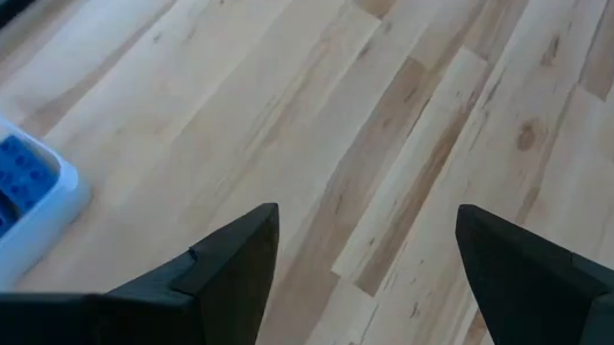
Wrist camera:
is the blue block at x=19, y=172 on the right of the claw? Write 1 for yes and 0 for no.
0

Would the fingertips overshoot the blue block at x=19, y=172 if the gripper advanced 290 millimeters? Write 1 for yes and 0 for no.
1

